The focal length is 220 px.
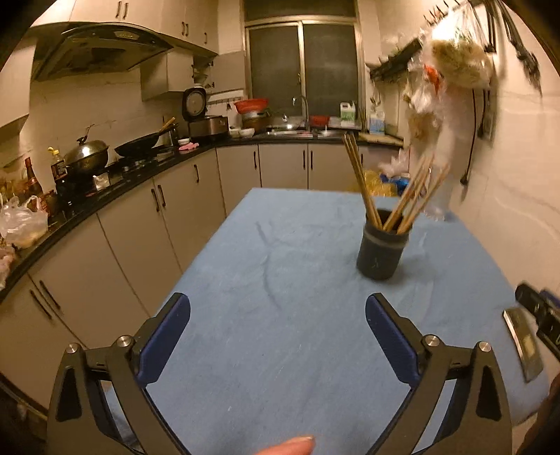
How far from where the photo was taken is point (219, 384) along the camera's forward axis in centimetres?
19.3

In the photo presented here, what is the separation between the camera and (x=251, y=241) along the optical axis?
1.456 ft

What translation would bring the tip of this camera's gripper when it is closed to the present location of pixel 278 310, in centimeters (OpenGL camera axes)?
(0.1, -7.5, -16.2)

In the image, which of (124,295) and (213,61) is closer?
(124,295)

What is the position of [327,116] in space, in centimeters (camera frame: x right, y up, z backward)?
(47.0, 110.8, -179.6)

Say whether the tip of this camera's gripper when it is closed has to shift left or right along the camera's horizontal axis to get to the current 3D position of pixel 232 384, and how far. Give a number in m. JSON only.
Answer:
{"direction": "left", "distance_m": 0.051}

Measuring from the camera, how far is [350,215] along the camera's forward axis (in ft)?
1.736

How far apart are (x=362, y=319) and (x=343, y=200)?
41.2 centimetres

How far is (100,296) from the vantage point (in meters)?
0.629

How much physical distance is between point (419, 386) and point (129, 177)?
3.677 feet

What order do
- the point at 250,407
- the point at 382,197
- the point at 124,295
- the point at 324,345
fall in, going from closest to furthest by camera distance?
the point at 250,407, the point at 324,345, the point at 382,197, the point at 124,295

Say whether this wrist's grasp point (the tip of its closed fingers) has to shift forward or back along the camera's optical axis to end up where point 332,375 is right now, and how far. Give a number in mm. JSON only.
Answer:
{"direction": "forward", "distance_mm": 71}

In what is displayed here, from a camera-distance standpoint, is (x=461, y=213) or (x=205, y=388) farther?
(x=461, y=213)

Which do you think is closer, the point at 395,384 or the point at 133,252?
the point at 395,384

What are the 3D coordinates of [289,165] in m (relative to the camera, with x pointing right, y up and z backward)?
(0.083, 0.495, -1.534)

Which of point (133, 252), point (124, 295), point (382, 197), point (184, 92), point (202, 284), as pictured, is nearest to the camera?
point (202, 284)

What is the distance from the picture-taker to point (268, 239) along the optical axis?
1.479 ft

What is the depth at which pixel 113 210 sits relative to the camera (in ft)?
2.305

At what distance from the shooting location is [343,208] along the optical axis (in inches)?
22.24

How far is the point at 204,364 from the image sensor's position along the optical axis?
0.215 metres

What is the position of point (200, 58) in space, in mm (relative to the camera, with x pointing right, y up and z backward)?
(-745, 1685, -1463)

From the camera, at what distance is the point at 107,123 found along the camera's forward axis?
956 millimetres

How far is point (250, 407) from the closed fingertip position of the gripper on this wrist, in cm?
15.7

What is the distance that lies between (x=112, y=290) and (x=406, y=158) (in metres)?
1.790

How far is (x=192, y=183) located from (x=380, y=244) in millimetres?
1271

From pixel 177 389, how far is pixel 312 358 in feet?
0.546

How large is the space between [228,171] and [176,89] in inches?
31.94
